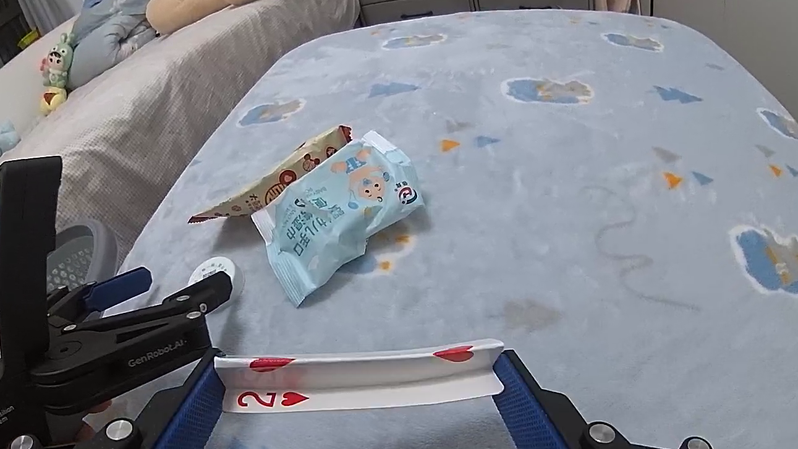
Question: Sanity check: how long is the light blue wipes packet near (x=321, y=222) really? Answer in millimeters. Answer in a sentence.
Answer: It measures roughly 107mm.

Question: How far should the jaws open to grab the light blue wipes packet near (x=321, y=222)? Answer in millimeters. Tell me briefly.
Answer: Probably around 55mm.

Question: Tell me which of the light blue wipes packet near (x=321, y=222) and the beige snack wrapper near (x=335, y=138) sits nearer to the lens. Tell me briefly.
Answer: Closer: the light blue wipes packet

